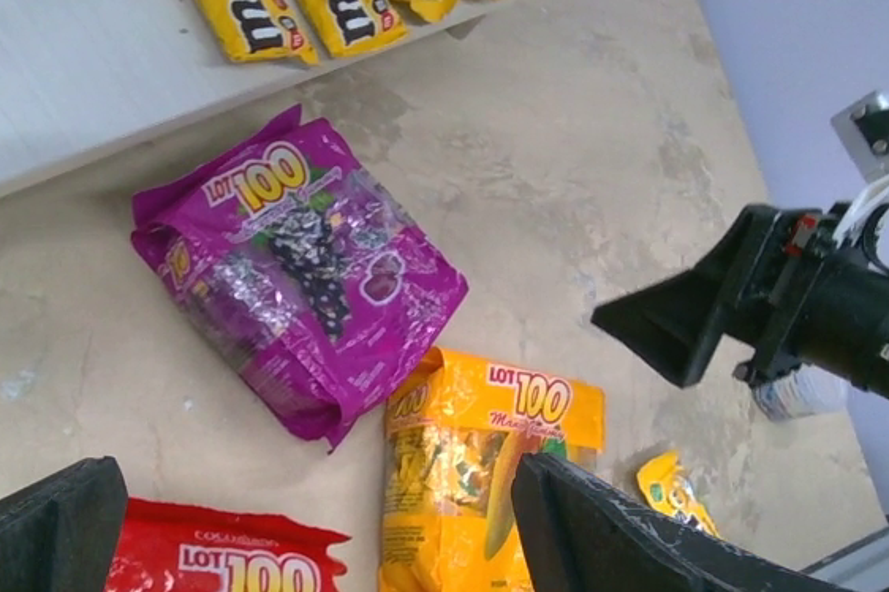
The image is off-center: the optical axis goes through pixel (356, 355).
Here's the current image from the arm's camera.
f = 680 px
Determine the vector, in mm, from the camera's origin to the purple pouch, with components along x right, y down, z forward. [-29, -44, 385]
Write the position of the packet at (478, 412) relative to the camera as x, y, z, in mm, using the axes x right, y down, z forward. [70, 33, 392]
